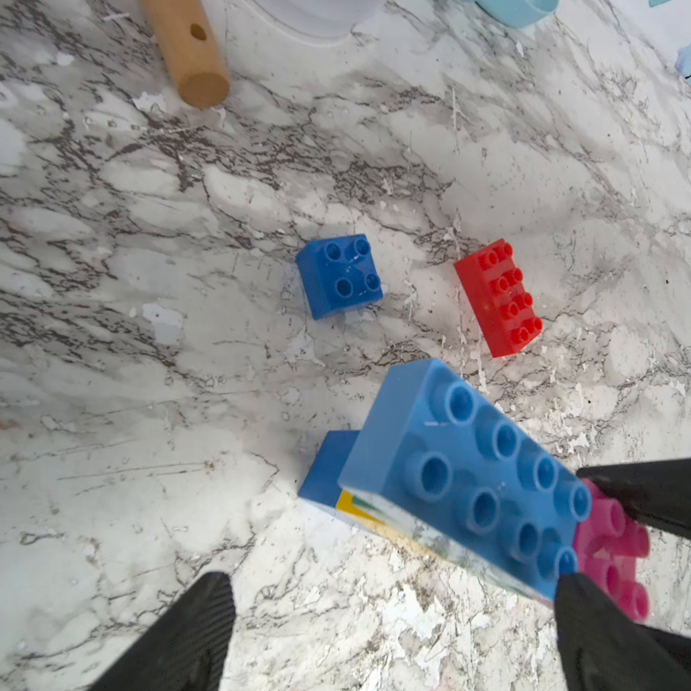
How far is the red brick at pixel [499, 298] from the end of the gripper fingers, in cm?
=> 19.7 centimeters
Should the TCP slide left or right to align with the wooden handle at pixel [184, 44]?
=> left
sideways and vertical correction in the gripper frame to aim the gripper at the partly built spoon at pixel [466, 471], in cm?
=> 1.6 centimeters to the right / 2.6 centimeters up
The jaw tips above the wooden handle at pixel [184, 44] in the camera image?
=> no
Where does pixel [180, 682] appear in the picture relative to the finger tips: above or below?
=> below
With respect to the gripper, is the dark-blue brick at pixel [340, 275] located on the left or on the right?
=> left
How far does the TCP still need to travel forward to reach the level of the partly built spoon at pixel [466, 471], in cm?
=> 0.8 centimeters
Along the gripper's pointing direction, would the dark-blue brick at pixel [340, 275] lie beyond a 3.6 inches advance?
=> yes
